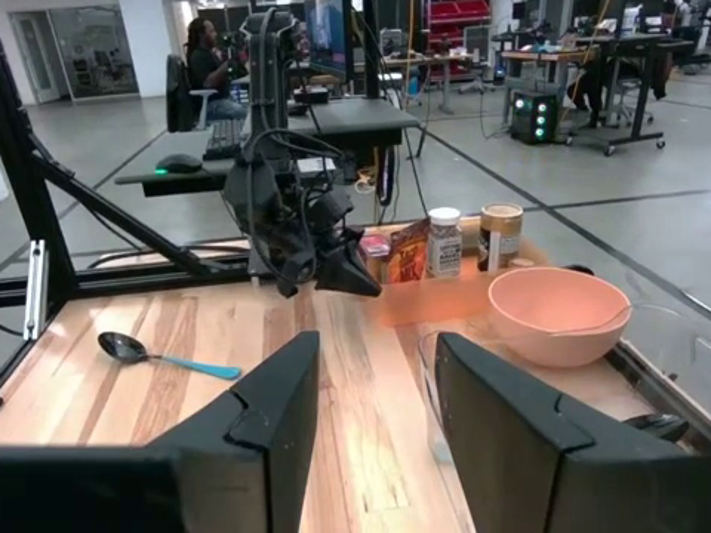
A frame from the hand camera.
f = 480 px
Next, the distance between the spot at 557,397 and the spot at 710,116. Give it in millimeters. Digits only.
6680

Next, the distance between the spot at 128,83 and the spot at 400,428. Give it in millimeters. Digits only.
6576

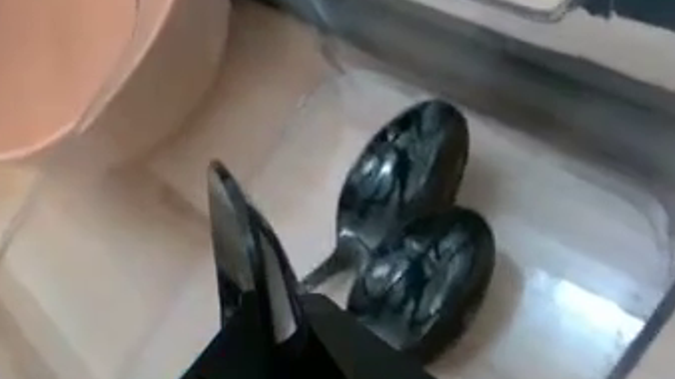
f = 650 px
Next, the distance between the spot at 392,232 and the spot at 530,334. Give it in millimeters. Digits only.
52

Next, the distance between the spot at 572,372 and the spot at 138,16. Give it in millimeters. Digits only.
179

